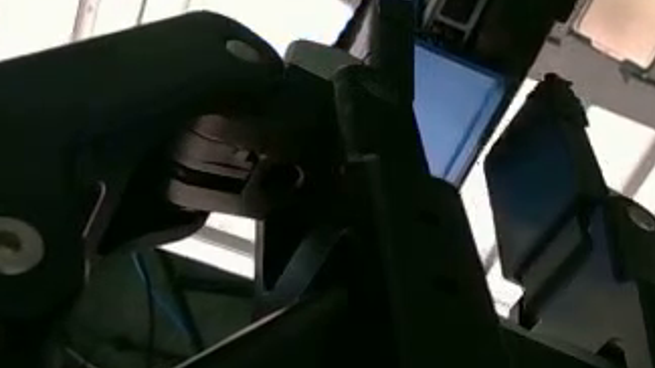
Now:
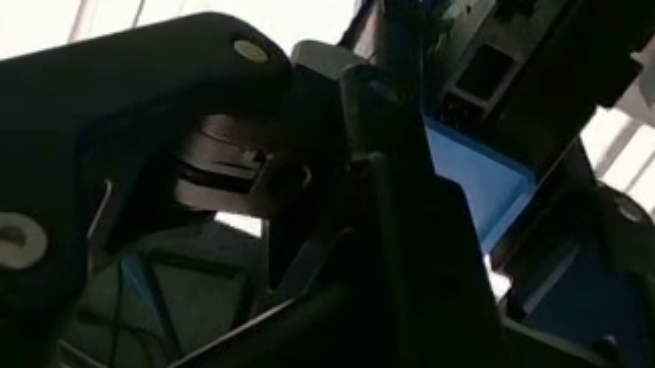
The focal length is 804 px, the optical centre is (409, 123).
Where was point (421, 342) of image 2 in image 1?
on the gripper
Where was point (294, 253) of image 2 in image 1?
on the gripper
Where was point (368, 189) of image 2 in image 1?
on the gripper
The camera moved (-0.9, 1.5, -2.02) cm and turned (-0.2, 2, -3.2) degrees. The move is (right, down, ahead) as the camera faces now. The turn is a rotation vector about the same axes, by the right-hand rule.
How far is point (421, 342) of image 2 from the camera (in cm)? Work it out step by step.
Match in image 1: it moves with the camera, so can't triangulate
Estimated depth ≈ 7.6 cm
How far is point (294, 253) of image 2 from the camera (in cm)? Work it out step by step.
Match in image 1: it moves with the camera, so can't triangulate
Estimated depth ≈ 11.5 cm
